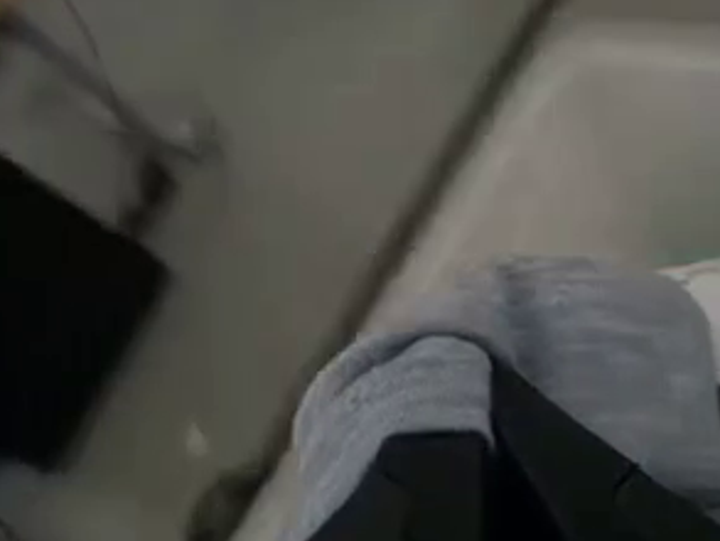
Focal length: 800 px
**How much distance separates the camera from pixel (563, 11)? (Unit: m)**
Around 1.89 metres.

**Depth-wise, pixel (497, 75) or pixel (212, 102): which comes first?**
That would be pixel (497, 75).

**Estimate the real-world distance between pixel (497, 75) and pixel (305, 175). (Unit: m)**
About 0.57 metres apart.

**distance pixel (563, 11) and pixel (212, 102)
(Unit: m)**
roughly 1.20 metres

**What depth does the camera see pixel (87, 121) at? (Unit: m)**
Roughly 2.68 metres from the viewpoint.

